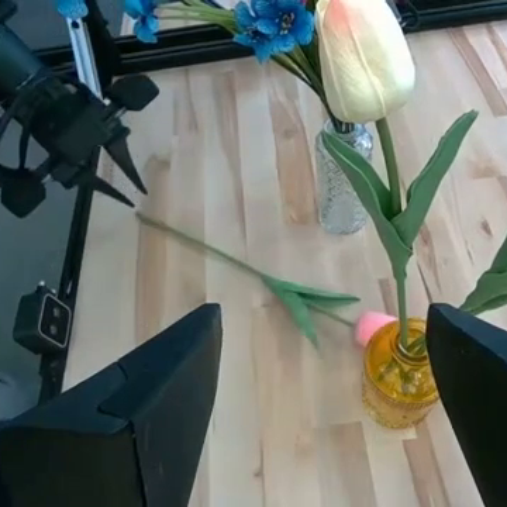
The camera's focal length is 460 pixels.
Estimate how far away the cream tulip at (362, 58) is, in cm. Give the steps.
Actual size ≈ 3.1 cm
Edge pixels: (322, 63), (408, 53)
Size in pixels = √((408 - 322)² + (63 - 53)²) = 87 px
Depth = focal length × actual size / size in pixels = 460 × 3.1 / 87 = 16.4 cm
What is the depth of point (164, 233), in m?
0.523
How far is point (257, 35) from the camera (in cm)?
26.2
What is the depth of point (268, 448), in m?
0.389
